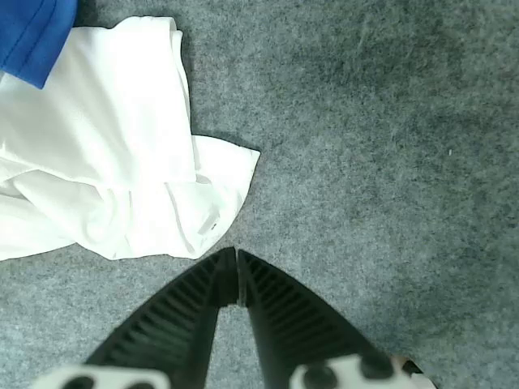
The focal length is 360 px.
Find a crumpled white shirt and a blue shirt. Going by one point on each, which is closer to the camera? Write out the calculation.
Crumpled white shirt: pixel (105, 153), depth ≈ 19.7 cm
Blue shirt: pixel (32, 32), depth ≈ 16.4 cm
Compare the depths: 16.4 < 19.7
Closer: blue shirt
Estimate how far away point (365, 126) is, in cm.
21.3
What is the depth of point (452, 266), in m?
0.232
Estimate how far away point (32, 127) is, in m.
0.173
